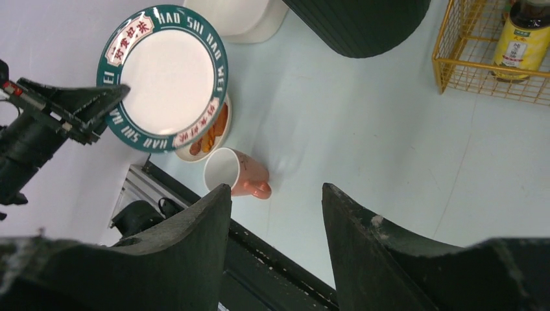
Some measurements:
<question>depth of the mug
Measure in mm.</question>
<answer>518mm</answer>
<question>Can the hand, opened 150mm, get around the mug? Reply YES or NO.</question>
<answer>YES</answer>
<question>Give the depth of the plate at (163, 55) relative to the camera. Measure in mm.</question>
<answer>385mm</answer>
<question>How long is the mug at its longest point? Measure in mm.</question>
<answer>115mm</answer>
